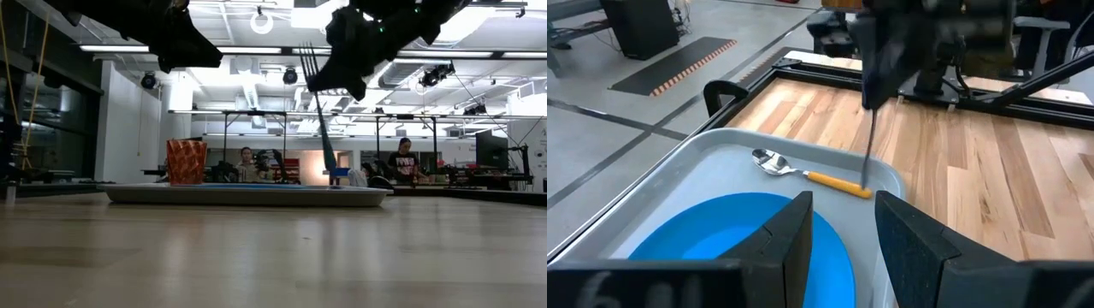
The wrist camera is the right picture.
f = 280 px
**Question:** What is the projected distance from the fingertips to the spoon at (804, 173) along the approach direction? Roughly is fine.
**Answer:** 30 cm

**Question:** Give the lateral move that would center the gripper on the spoon at (804, 173). Roughly is fine.
**Answer:** 4 cm to the left

